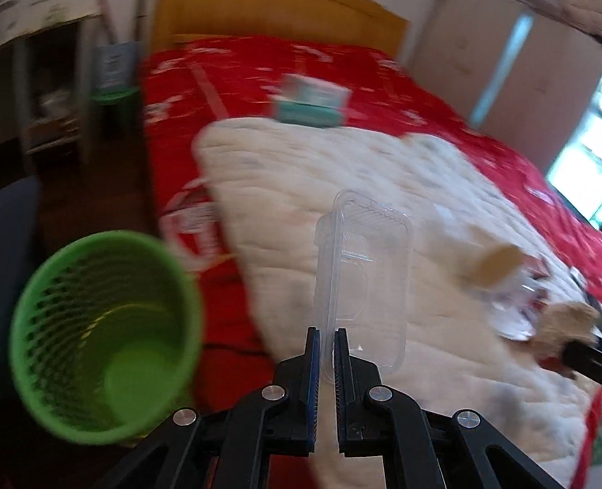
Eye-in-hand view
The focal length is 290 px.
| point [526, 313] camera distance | 26.7 cm. |
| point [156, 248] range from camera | 32.5 cm. |
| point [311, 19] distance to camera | 139.1 cm. |
